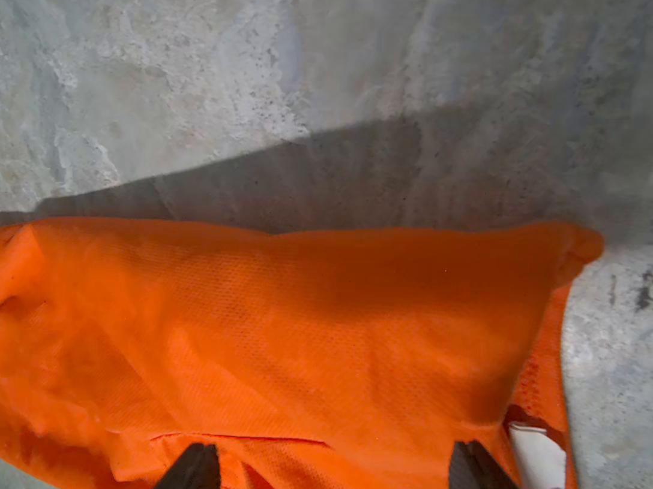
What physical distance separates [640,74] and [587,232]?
39 mm

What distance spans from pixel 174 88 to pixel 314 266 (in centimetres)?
9.4

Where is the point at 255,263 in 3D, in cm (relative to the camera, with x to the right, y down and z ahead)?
(-2.3, 0.6, 13.1)

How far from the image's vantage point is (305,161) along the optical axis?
5.73 inches

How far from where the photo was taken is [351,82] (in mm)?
129

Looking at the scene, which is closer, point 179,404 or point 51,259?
point 179,404

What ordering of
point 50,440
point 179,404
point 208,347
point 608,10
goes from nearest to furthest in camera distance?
point 608,10 → point 208,347 → point 179,404 → point 50,440

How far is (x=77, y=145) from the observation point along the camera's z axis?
19.6 centimetres

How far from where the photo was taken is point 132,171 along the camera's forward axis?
18.5 cm

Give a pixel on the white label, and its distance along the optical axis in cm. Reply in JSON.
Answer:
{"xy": [539, 462], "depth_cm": 13.9}

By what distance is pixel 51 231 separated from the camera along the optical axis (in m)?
0.204

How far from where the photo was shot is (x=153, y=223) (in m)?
0.174

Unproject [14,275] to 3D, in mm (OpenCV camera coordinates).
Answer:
(-194, 18, 250)

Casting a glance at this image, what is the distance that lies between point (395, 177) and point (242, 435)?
121 mm

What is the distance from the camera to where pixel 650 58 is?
0.098 meters

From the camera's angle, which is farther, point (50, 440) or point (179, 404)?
point (50, 440)

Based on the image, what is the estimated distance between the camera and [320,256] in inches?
4.81
